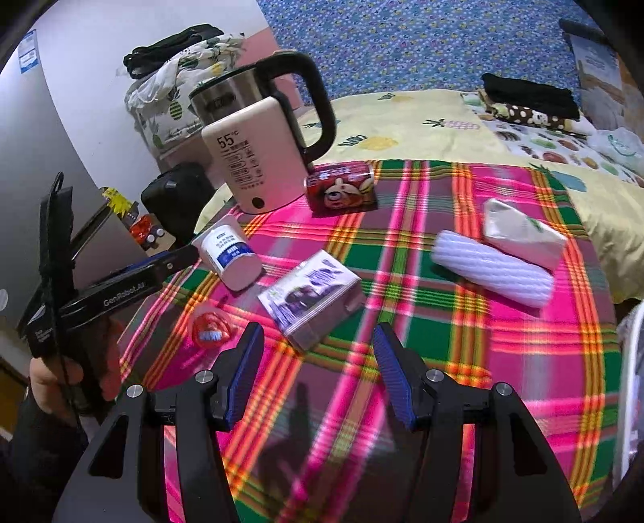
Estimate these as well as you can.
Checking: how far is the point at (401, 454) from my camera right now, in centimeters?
11.8 centimeters from the camera.
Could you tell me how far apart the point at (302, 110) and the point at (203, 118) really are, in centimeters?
Looks like 112.5 centimeters.
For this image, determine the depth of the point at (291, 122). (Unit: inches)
I'd say 12.2 inches.
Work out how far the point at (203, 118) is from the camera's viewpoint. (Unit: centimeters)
I'd estimate 27.5 centimeters.
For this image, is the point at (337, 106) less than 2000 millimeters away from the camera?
Yes
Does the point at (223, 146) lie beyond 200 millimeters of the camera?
Yes
